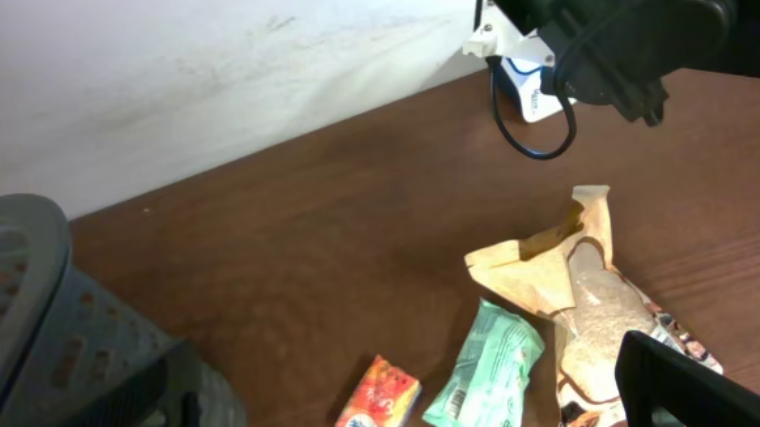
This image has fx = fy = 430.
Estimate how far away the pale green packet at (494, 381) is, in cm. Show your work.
Actual size ≈ 6.4 cm
Edge pixels: (456, 361), (524, 396)
Apparent size = sqrt((524 - 456)^2 + (396 - 361)^2) = 76 px
Depth = focal length * actual size / apparent size = 430 * 6.4 / 76 = 36.2 cm
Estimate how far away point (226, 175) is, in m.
0.648
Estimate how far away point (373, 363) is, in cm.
40.5
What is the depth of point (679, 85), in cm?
55.1
